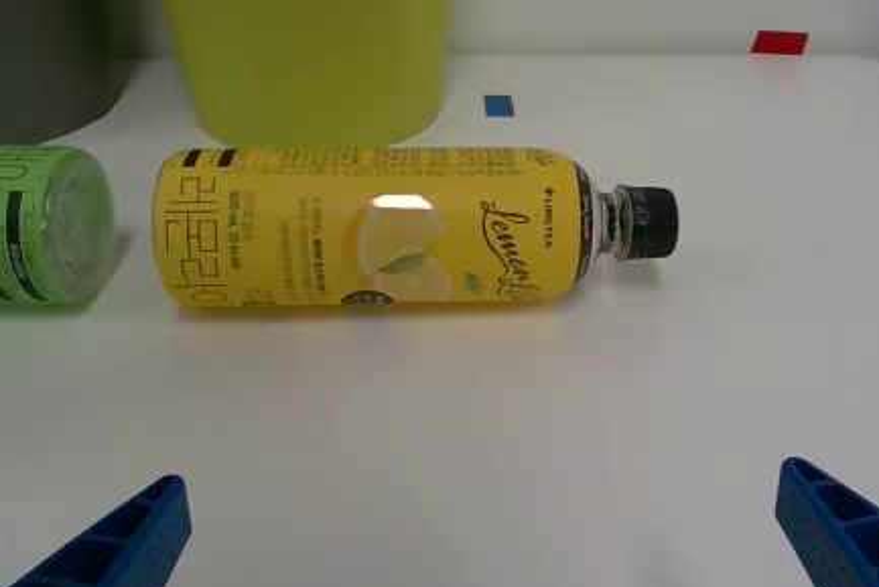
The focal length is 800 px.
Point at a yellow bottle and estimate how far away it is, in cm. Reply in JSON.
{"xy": [214, 228], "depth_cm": 29.5}
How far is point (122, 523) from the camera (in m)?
0.131
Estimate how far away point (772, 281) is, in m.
0.365
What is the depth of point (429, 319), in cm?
33.2
